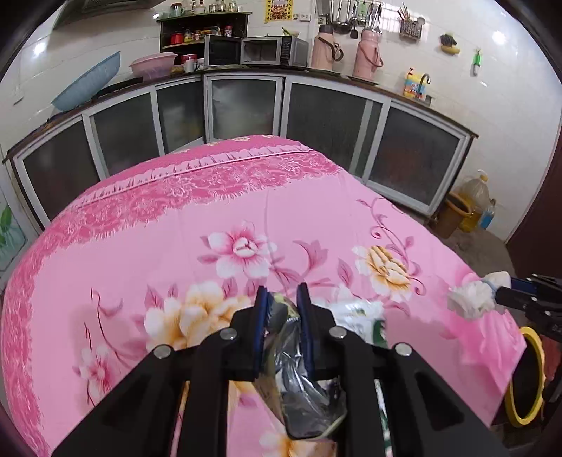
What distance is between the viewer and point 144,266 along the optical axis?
0.789 feet

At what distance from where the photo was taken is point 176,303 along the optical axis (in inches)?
8.38

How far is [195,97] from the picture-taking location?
1270 mm

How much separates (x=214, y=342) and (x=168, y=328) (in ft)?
0.528

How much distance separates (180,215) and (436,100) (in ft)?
5.889

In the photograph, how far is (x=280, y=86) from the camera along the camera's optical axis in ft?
3.454

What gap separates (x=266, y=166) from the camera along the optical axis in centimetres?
45.0

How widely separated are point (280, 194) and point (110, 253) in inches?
11.84

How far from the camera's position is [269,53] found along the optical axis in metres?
1.159

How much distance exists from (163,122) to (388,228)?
58.73 inches

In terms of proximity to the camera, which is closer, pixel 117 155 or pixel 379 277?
pixel 379 277

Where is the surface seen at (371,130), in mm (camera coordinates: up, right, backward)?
(600, 501, -1010)

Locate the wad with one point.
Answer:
[475, 293]

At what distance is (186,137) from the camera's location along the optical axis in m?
1.421

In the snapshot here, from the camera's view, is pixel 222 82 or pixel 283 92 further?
pixel 222 82

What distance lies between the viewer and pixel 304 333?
0.271 ft

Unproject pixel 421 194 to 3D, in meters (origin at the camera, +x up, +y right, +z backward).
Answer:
(0.274, 0.862, -1.107)

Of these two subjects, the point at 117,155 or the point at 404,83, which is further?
the point at 404,83
